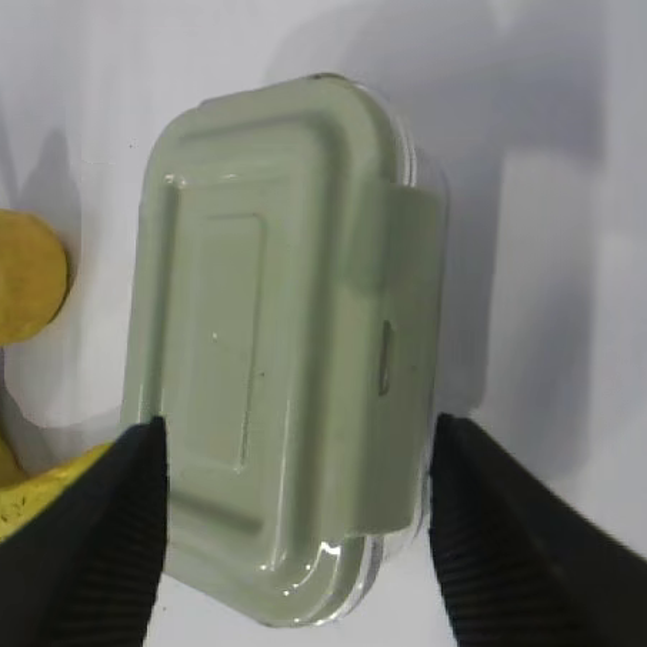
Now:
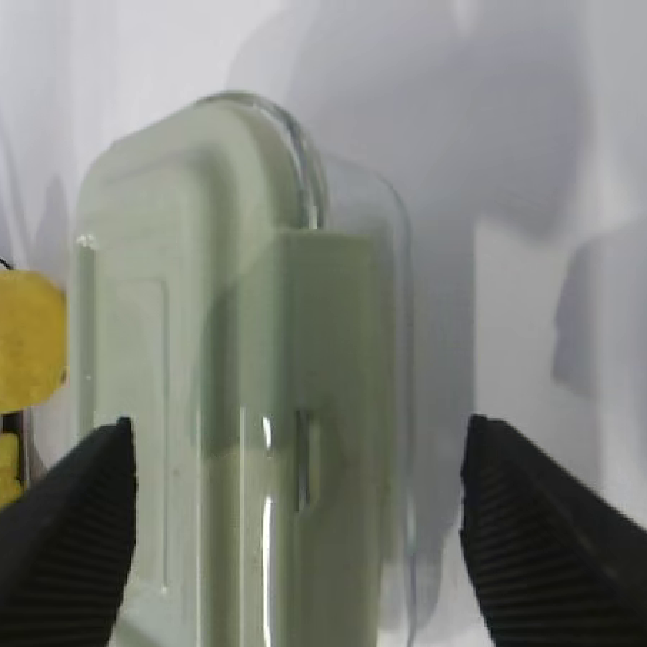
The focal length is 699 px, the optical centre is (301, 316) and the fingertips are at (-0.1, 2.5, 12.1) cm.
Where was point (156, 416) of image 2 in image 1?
[244, 329]
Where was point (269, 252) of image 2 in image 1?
[377, 200]
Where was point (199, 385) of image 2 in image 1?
[301, 302]
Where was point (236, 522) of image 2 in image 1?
[325, 406]
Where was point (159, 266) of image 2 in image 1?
[259, 205]
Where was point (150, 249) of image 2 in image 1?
[253, 190]
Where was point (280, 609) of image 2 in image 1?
[359, 468]
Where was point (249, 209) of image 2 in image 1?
[360, 165]
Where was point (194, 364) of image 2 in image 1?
[298, 285]
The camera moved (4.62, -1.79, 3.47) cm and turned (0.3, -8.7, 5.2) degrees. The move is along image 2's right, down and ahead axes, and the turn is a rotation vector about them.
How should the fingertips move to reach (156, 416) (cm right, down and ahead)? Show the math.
Match in image 1: (244, 329)
Lens distortion: small
Without the rotation = (244, 329) rotated by (-0.3, 8.7, -5.2) degrees = (352, 333)
Shift in x = 352 − 156 = 196 px
Pixels from centre = 352 − 301 = 51 px
Depth = (focal length × move right − pixels from centre × move ahead) / shift = (699 × 4.62 − 51 × 3.47) / 196 = (3229.38 − 176.97) / 196 = 3052.41 / 196 = 15.6 cm
Right of the camera = (x − centre x) × depth / focal length = (156 − 301) × 15.6 / 699 = -3.2 cm
Down from the camera = (y − centre y) × depth / focal length = (416 − 316) × 15.6 / 699 = 2.2 cm
From the fingertips = (right, down, depth) − fingertips = (-3.2, 2.2, 15.6) − (-0.1, 2.5, 12.1) = (-3.1, -0.3, 3.5) cm
Between the fingers? no
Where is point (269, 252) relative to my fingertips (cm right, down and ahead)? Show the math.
Match in image 1: (377, 200)
Lens distortion: small
Without the rotation = (377, 200) rotated by (-0.3, 8.7, -5.2) degrees = (476, 189)
Shift in x = 476 − 269 = 207 px
Pixels from centre = 476 − 301 = 175 px
Depth = (focal length × move right − pixels from centre × move ahead) / shift = (699 × 4.62 − 175 × 3.47) / 207 = (3229.38 − 607.25) / 207 = 2622.13 / 207 = 12.7 cm
Right of the camera = (x − centre x) × depth / focal length = (269 − 301) × 12.7 / 699 = -0.6 cm
Down from the camera = (y − centre y) × depth / focal length = (252 − 316) × 12.7 / 699 = -1.2 cm
From the fingertips = (right, down, depth) − fingertips = (-0.6, -1.2, 12.7) − (-0.1, 2.5, 12.1) = (-0.5, -3.7, 0.6) cm
Between the fingers? no
